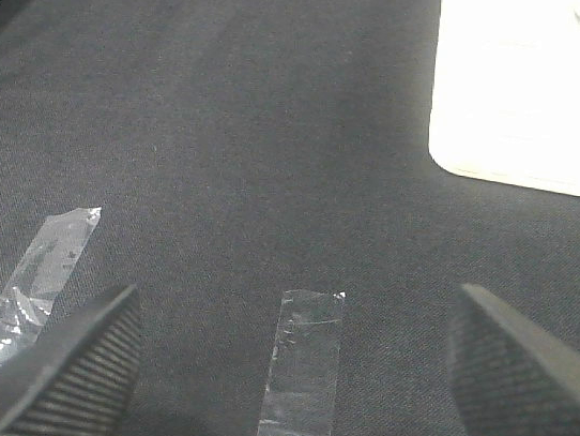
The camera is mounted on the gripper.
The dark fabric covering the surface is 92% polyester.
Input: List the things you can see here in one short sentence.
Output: I can see two gripper fingers, two strips of clear tape, a dark cloth surface and part of a white object.
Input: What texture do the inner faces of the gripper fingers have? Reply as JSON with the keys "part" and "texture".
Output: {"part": "gripper fingers", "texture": "ridged"}
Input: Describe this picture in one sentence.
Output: A gripper's two ridged fingers reach over a dark cloth surface with two strips of clear tape on it and part of a white object with a rounded corner at the upper right.
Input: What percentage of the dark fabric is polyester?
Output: The dark fabric is 92% polyester.
Input: depth of the point at <529, 96>
Report lengths in millimetres. Use a full sentence.
Output: The point at <529, 96> lies at roughly 362mm from the camera.
